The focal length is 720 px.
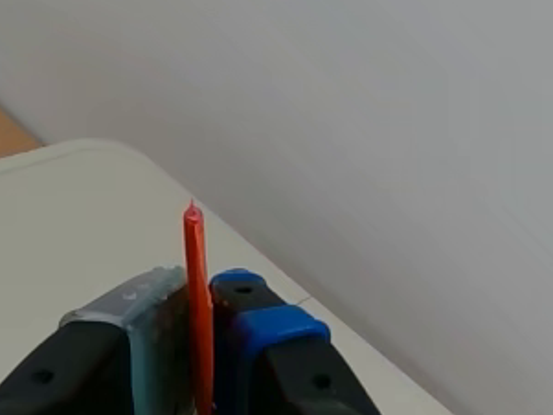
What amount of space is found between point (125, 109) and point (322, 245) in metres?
0.312

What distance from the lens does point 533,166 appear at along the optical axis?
622 millimetres

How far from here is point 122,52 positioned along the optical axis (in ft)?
2.888

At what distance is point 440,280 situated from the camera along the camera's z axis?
70.7cm

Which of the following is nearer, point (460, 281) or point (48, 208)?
point (48, 208)

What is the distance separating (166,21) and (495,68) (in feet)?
1.244

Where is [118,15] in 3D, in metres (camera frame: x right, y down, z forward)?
(-0.185, -0.223, 0.864)

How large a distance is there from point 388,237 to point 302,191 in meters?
0.110

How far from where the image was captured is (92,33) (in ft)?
2.950

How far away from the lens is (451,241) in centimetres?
68.9

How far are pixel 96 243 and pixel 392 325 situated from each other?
33.0cm

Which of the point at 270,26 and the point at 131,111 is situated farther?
the point at 131,111

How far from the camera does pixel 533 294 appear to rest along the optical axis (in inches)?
25.72

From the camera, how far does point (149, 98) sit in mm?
875

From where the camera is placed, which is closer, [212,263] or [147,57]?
[212,263]

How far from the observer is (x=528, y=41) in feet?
1.959

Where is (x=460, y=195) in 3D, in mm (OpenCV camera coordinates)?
(169, -10, 670)

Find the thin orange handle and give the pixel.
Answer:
(199, 276)
